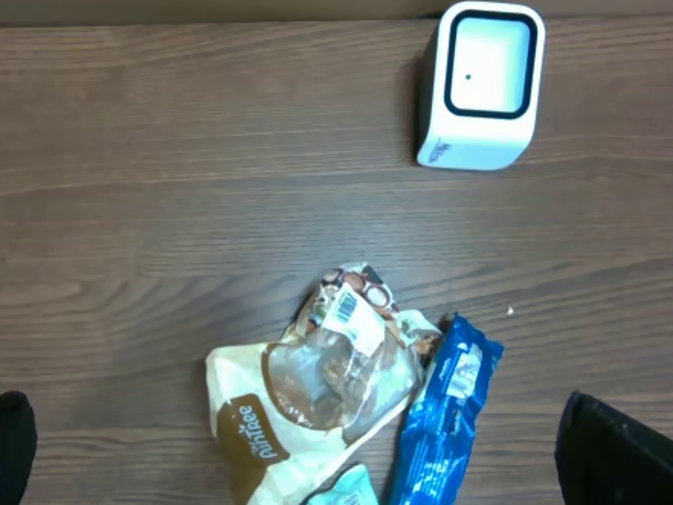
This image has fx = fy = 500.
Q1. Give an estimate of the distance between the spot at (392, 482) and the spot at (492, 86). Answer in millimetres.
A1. 340

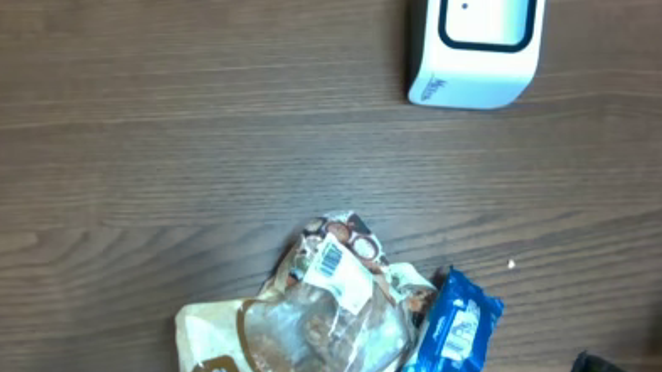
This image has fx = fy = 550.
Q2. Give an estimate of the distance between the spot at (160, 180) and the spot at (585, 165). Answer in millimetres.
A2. 360

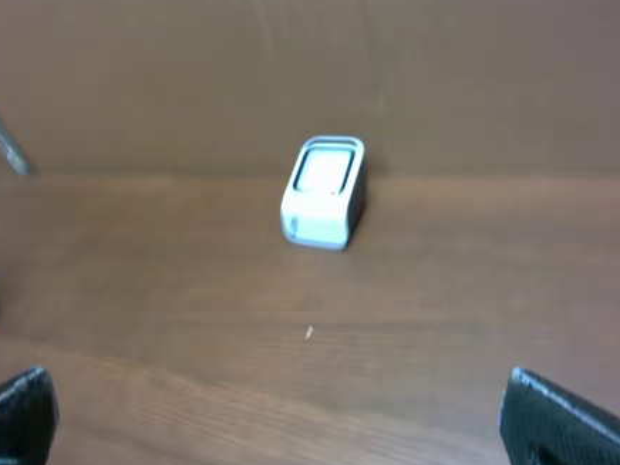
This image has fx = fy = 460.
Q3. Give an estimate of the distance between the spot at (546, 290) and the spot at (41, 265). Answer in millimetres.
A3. 709

